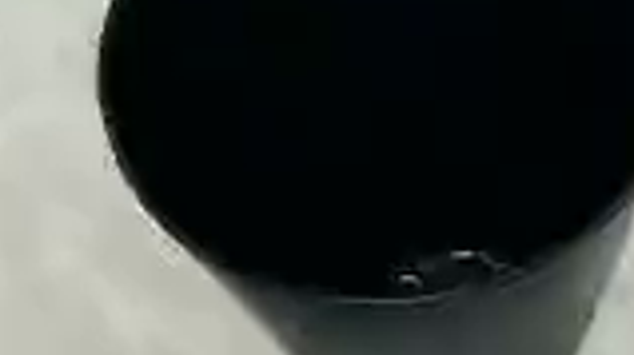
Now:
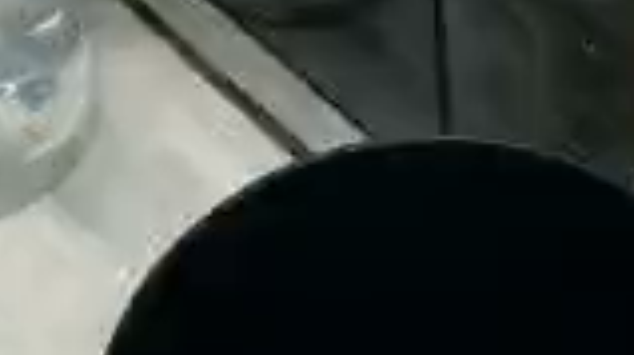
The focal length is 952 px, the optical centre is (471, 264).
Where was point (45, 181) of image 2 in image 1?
out of view
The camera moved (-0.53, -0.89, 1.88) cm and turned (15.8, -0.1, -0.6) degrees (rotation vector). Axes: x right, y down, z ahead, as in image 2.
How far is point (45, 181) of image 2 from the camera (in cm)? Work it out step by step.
In image 1: out of view, so can't triangulate
Depth by eye ≈ 36.6 cm
